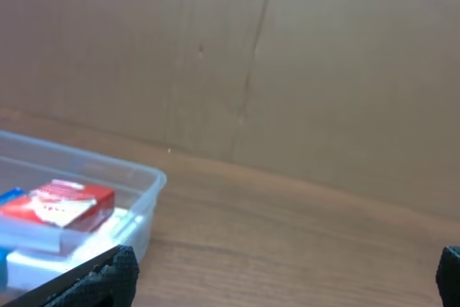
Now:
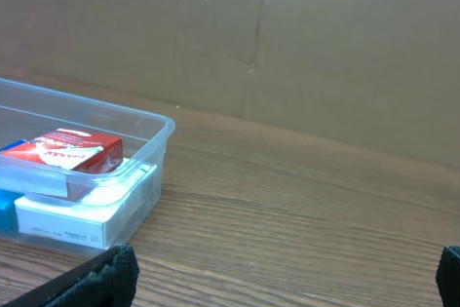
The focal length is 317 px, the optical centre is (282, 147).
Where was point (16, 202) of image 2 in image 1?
[8, 257]
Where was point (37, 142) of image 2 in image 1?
[33, 196]
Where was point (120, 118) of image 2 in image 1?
[114, 170]
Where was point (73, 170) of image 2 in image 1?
[67, 226]
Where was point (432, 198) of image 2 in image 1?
[412, 245]
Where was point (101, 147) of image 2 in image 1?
[95, 201]
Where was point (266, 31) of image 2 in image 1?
[256, 84]
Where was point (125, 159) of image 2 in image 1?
[116, 209]
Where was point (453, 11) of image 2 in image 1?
[427, 70]
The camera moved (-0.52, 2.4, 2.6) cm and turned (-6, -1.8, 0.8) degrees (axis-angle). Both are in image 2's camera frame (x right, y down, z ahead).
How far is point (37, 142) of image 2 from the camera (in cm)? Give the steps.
Same point in image 1: (33, 196)
Lens distortion: small
Corrected for the turn = (33, 196) rotated by (6, 1.8, -0.8) degrees = (52, 165)
Shift in y = 165 − 142 = 23 px
Pixels from centre = 165 − 147 = 18 px
Depth = (focal length × move down − pixels from centre × move ahead) ÷ shift = (317 × 2.4 − 18 × 2.6) ÷ 23 = (760.8 − 46.8) ÷ 23 = 714 ÷ 23 = 31.0 cm
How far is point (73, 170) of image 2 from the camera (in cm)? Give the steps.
Same point in image 1: (67, 226)
Lens distortion: small
Corrected for the turn = (67, 226) rotated by (6, 1.8, -0.8) degrees = (86, 193)
Shift in y = 193 − 170 = 23 px
Pixels from centre = 193 − 147 = 46 px
Depth = (focal length × move down − pixels from centre × move ahead) ÷ shift = (317 × 2.4 − 46 × 2.6) ÷ 23 = (760.8 − 119.6) ÷ 23 = 641.2 ÷ 23 = 27.9 cm
